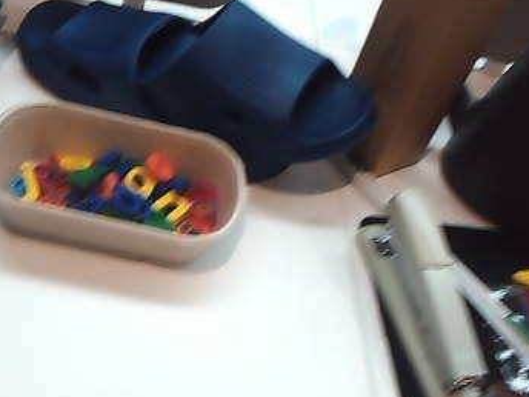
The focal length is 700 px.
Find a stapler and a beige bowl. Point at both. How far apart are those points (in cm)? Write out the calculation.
Stapler: at (408, 257), depth: about 51.3 cm
Beige bowl: at (31, 133), depth: about 53.8 cm
Offset across the image: about 29.8 cm
Depth offset = 53.8 - 51.3 = 2.5 cm
Straight-line distance = sqrt(offset across the image^2 + depth offset^2) = sqrt(29.8^2 + 2.5^2) = 29.9 cm
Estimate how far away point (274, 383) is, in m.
0.463
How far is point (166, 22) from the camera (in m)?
0.600
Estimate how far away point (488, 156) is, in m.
0.604
